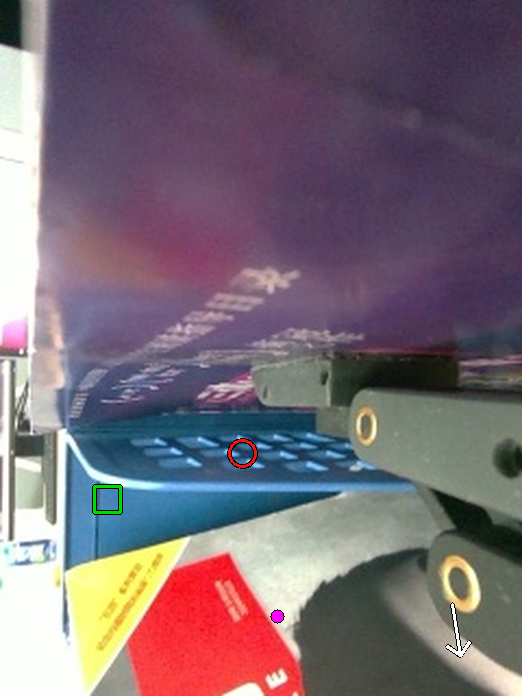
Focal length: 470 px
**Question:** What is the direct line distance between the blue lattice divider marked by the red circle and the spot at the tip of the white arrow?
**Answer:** About 9.7 cm

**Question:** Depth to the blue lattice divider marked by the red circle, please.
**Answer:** About 16.3 cm

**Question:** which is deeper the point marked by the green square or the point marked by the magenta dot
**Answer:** The point marked by the green square

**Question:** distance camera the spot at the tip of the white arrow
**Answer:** About 14.4 cm

